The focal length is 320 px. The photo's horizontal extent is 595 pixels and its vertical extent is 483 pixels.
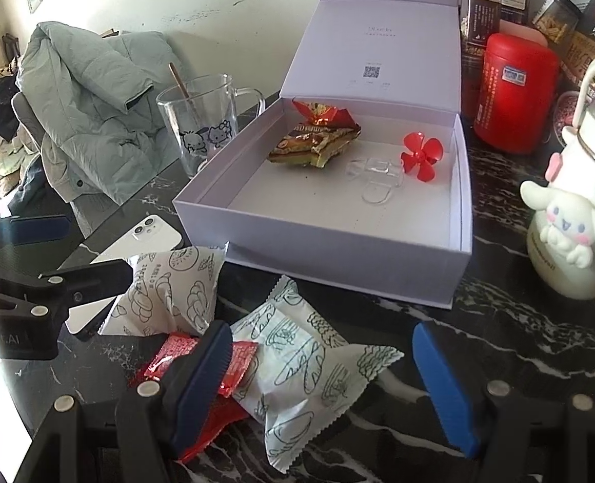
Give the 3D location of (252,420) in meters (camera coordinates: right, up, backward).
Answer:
(-0.030, -0.112, -0.174)

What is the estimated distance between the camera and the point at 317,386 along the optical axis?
0.469ft

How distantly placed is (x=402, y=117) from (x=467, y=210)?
186mm

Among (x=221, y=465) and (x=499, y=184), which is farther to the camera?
(x=499, y=184)

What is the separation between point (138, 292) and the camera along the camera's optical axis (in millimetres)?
199

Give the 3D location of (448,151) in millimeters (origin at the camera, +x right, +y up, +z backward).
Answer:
(181, 110, -341)

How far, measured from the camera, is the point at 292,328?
0.560 ft

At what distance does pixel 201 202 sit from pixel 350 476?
0.24 metres

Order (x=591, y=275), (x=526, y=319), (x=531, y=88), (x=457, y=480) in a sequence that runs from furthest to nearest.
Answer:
(x=531, y=88) > (x=526, y=319) > (x=591, y=275) > (x=457, y=480)

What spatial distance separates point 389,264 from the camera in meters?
0.20

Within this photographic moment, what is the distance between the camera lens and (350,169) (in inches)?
13.21

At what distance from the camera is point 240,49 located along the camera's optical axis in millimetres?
708

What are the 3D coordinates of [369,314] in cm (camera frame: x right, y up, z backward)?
(5.1, -5.2, -21.8)

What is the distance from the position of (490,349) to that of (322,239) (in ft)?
0.47

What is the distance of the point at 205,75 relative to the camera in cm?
82.2

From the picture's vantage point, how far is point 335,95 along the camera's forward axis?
1.155 feet

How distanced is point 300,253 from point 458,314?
12.5 centimetres

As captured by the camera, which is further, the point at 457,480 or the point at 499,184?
the point at 499,184

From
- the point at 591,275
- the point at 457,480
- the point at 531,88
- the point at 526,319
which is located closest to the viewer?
the point at 457,480

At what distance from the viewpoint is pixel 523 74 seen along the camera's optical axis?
25.7 cm

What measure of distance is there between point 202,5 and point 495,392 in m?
0.96

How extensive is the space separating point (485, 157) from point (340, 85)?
0.21 metres

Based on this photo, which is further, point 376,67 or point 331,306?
point 376,67
